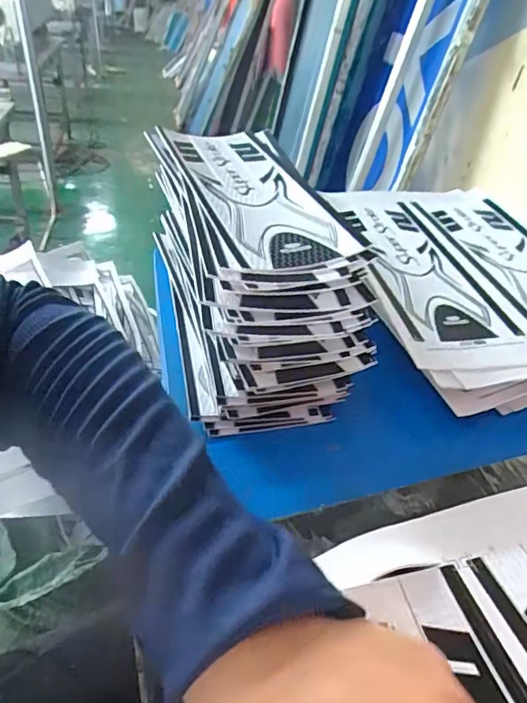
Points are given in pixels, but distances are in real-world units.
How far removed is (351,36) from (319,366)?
197.0 cm

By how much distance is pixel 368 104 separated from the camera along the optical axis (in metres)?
1.93

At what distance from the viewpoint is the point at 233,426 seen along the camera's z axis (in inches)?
14.26

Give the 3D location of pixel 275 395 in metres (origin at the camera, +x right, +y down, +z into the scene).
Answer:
(0.008, 0.030, 0.355)

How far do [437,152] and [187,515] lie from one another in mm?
1693

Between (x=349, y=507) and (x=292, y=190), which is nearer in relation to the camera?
(x=349, y=507)

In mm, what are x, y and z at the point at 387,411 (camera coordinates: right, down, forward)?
(92, 44, 381)

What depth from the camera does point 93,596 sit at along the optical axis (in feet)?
2.31

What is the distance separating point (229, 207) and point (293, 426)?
17.5cm

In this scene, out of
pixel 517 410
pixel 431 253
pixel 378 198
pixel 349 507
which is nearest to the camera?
pixel 349 507

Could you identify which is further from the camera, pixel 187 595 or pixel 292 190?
pixel 292 190

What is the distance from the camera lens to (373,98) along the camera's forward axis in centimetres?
190.0

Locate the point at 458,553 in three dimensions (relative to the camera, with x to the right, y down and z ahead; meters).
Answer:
(0.105, 0.108, 0.277)

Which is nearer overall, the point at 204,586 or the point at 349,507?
the point at 204,586

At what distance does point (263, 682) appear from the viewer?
160mm

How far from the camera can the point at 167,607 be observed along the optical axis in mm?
182

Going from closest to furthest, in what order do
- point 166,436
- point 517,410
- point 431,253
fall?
1. point 166,436
2. point 517,410
3. point 431,253

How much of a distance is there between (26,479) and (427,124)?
4.723 ft

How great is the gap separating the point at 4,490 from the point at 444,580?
0.59m

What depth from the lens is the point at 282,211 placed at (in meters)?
0.39

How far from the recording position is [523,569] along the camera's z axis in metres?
0.28

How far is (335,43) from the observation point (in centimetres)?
186.5

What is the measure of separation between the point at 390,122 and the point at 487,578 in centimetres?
169.6
